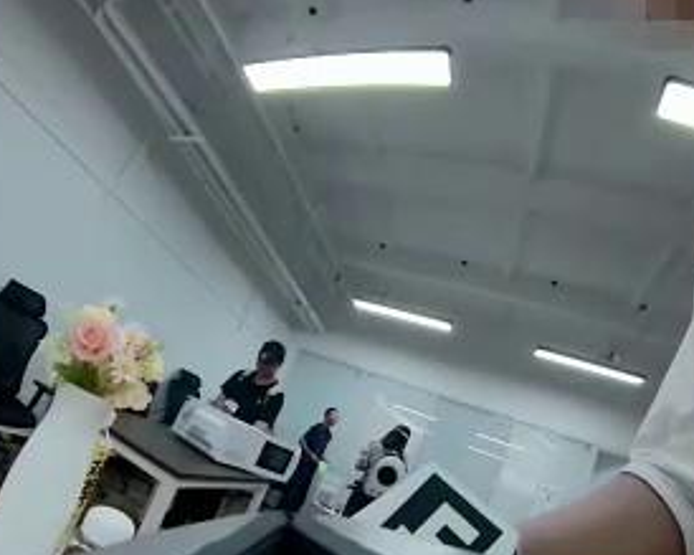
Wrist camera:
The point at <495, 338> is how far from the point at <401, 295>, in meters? 1.477 m
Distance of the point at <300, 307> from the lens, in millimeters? 5326 mm
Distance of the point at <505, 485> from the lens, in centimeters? 424.8 cm
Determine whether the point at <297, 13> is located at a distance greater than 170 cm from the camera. Yes
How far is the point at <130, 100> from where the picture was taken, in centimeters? 274.6 cm
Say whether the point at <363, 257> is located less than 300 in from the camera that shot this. Yes
